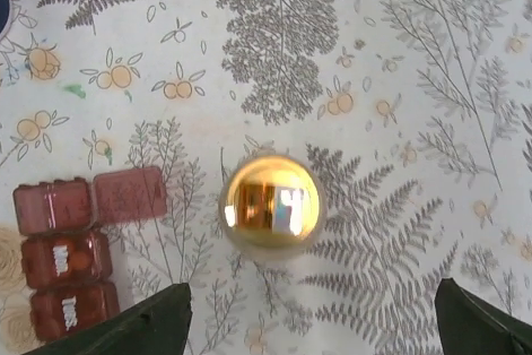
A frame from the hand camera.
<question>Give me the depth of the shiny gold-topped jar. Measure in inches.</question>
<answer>7</answer>
